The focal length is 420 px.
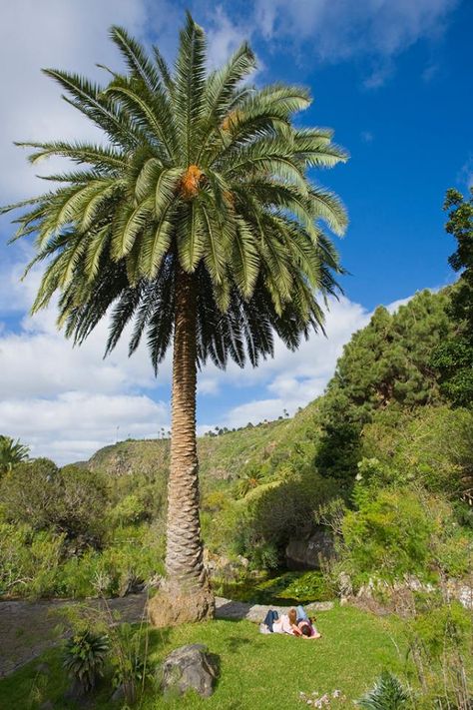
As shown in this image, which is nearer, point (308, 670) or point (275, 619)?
point (308, 670)

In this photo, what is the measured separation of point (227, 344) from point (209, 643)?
26.8 ft

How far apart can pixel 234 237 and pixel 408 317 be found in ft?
80.1

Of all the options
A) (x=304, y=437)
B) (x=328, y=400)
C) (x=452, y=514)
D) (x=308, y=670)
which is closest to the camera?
(x=308, y=670)

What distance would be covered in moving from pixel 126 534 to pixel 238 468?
155ft

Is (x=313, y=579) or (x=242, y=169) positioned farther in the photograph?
(x=313, y=579)

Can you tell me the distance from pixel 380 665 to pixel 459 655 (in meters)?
3.49

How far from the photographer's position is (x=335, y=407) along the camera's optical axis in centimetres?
3077

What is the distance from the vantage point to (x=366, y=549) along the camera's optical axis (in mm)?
7996

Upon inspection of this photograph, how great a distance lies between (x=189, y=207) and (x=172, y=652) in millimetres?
8949

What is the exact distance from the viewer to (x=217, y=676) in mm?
7246

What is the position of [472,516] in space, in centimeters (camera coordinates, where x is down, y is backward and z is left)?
(563, -1476, -822)

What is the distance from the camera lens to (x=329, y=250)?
11539 millimetres

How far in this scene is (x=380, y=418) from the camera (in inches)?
1097

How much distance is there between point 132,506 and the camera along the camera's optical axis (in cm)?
3916

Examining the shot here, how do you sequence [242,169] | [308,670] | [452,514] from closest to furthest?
[308,670] → [242,169] → [452,514]

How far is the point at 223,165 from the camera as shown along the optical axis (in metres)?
9.80

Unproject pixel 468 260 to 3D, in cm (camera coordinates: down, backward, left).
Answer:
(-341, -1526, -835)

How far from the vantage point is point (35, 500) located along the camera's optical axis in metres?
20.9

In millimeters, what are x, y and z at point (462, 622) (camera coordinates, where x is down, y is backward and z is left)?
(3146, -4984, -2659)

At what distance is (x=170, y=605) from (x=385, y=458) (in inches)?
639

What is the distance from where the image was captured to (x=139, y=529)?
972 inches
